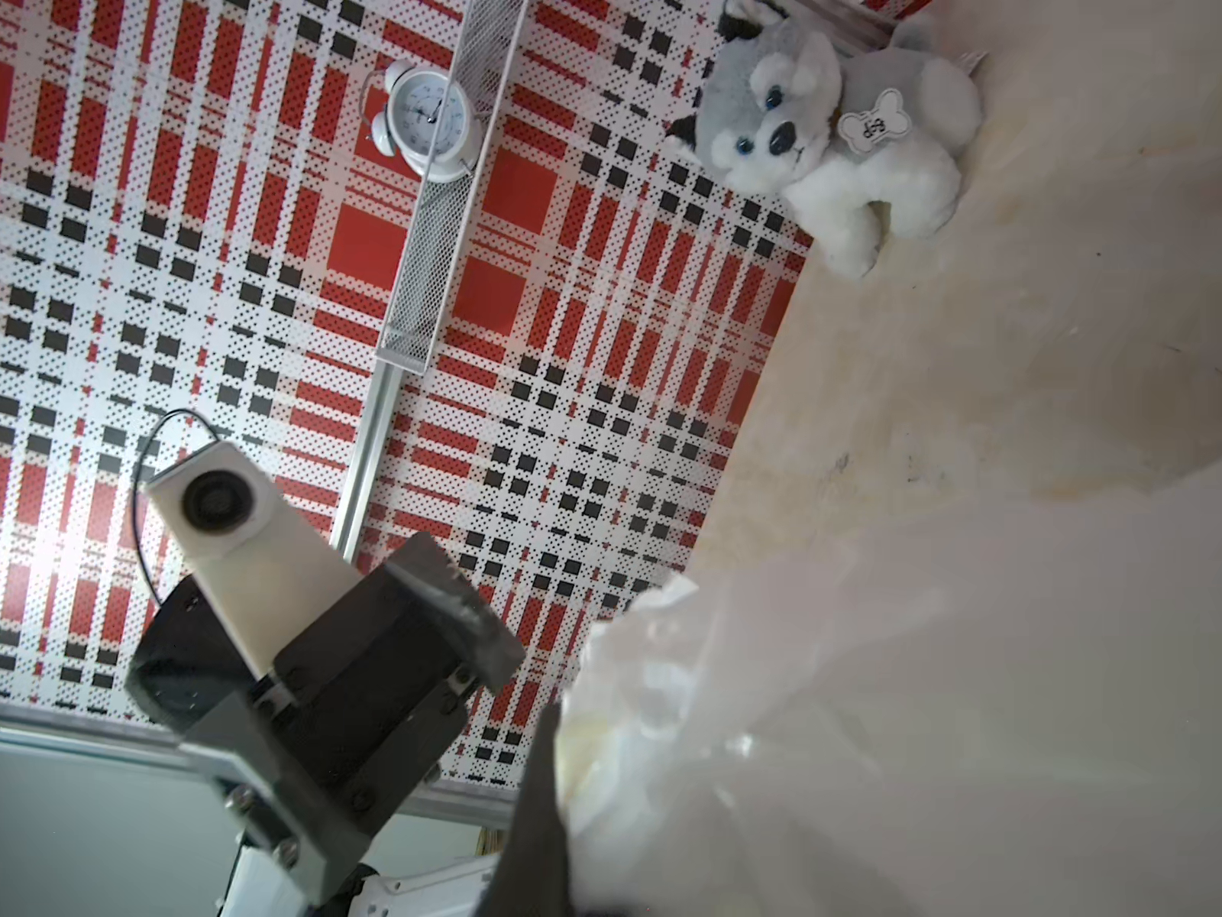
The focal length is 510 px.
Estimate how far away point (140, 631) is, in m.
0.630
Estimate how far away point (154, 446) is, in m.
0.585
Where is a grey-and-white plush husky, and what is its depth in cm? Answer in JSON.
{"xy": [826, 131], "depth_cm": 39.5}
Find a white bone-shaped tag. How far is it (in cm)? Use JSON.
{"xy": [877, 125], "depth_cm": 39.9}
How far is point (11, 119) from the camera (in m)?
0.498
